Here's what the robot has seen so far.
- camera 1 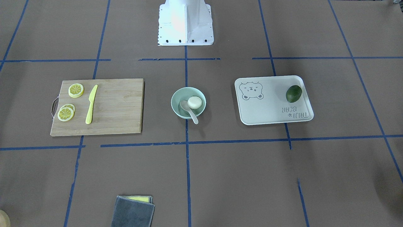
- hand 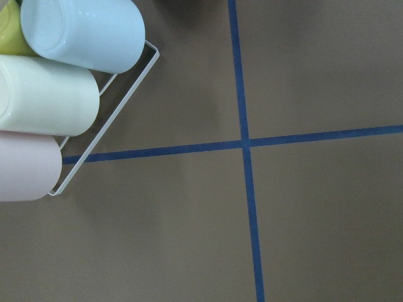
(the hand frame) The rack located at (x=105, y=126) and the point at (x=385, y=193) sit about 359 millimeters from each other.
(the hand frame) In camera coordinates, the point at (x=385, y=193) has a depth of 364 millimeters.
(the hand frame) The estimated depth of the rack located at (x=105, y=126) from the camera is 369 millimeters.
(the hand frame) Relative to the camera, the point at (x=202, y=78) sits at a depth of 373 millimeters.
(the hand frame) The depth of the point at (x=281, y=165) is 368 millimeters.
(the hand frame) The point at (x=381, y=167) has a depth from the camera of 365 millimeters.
